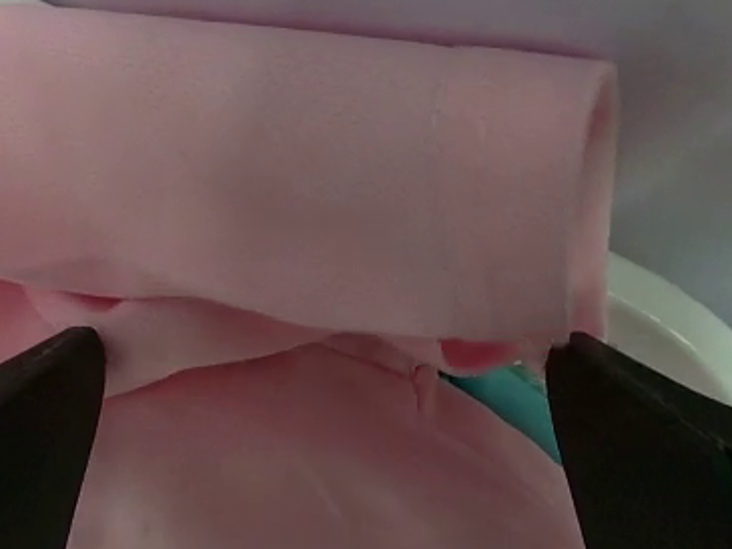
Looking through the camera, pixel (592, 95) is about 105 mm away.
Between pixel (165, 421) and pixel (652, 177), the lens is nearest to pixel (652, 177).
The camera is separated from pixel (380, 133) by 112 mm.
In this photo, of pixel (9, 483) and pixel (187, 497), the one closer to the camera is pixel (9, 483).
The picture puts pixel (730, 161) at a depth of 115 mm.
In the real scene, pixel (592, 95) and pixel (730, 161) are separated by 25 mm, point to point.
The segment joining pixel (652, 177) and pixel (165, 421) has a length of 101 mm.
